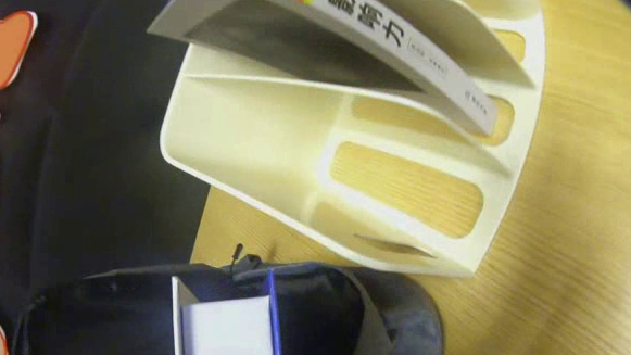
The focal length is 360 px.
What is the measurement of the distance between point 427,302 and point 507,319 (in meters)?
0.066

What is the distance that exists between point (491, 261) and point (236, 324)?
0.196 metres

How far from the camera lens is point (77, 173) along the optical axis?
44.0cm

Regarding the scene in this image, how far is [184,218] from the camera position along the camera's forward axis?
601 mm

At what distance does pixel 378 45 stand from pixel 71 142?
1.511ft

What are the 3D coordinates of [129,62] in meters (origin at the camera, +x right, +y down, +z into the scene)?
(-0.260, -0.221, 0.457)

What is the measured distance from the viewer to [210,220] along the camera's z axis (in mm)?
599

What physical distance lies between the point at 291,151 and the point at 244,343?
26.3 cm

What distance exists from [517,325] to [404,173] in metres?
0.166

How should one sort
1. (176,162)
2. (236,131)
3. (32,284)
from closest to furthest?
(176,162)
(236,131)
(32,284)

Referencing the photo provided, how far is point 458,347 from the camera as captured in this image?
0.217 meters

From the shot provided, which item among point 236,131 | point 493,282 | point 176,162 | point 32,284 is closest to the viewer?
point 493,282

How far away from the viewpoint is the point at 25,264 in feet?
1.291

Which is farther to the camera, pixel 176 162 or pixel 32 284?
pixel 32 284

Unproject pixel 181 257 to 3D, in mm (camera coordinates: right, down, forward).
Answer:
(-258, 173, 617)

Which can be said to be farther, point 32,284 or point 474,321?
point 32,284

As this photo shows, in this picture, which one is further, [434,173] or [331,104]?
[331,104]

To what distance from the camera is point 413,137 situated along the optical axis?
11.84 inches

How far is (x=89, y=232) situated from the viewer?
1.551ft

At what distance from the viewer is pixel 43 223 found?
0.411m

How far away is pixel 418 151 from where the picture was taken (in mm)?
293

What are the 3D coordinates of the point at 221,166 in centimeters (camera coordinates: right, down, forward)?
(-7.9, -1.2, 29.0)

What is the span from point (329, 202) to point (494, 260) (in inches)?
6.74
